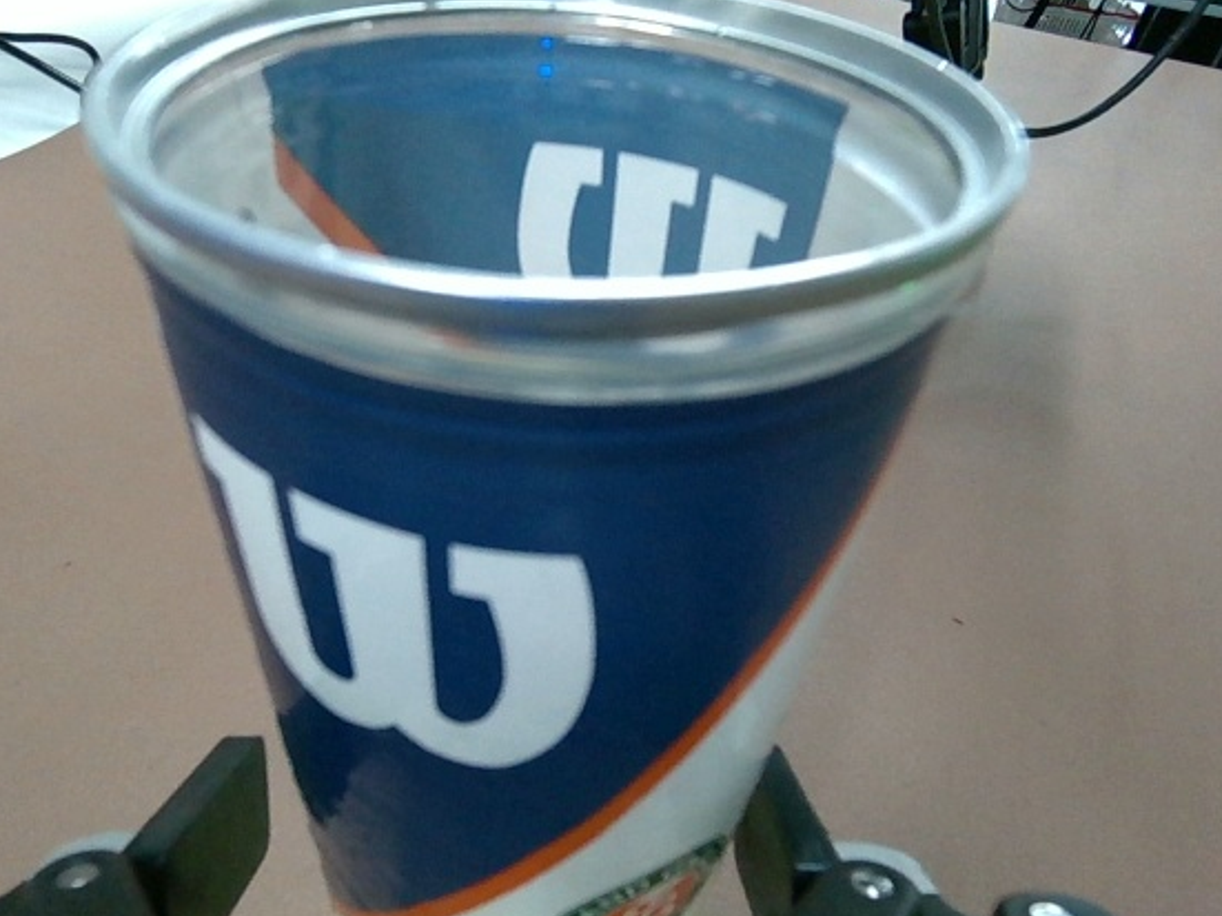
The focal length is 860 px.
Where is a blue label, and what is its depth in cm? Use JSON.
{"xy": [553, 579], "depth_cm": 7.6}
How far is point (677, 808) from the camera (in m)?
0.104
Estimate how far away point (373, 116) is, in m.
0.119
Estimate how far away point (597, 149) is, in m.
0.129
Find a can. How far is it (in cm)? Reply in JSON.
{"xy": [493, 546], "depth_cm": 7.4}
